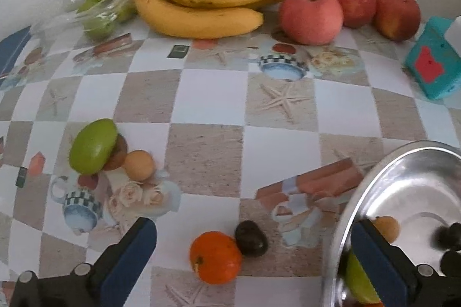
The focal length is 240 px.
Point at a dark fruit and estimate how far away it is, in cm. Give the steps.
Pixel: (252, 244)
Opposite edges: (237, 246), (263, 232)
Span in pixels = sqrt((263 - 237)**2 + (246 - 232)**2) = 30 px
Physical span ~ 1.9 cm
Depth = focal length * physical span / span in pixels = 240 * 1.9 / 30 = 15.2 cm
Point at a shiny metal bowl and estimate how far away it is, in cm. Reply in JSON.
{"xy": [425, 185], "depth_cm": 18.3}
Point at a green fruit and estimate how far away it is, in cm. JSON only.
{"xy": [93, 144], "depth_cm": 16.1}
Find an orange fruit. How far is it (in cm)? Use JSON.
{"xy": [214, 251], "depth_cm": 13.6}
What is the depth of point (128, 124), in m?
0.199
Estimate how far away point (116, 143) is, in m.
0.192
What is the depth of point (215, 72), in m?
0.221
